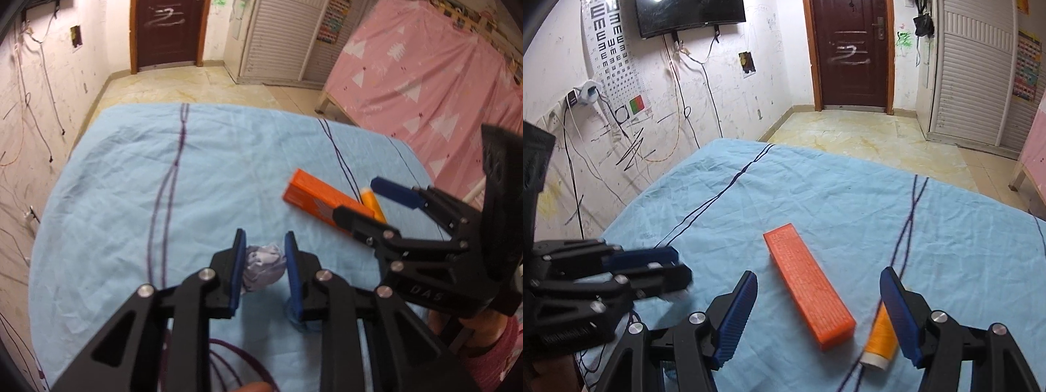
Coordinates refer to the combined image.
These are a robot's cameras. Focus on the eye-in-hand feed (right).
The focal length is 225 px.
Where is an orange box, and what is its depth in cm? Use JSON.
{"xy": [810, 291], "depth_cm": 13.0}
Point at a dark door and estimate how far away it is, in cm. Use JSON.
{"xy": [850, 37], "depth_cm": 176.8}
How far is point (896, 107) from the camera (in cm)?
222.1
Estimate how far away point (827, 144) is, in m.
1.835
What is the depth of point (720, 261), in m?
0.177
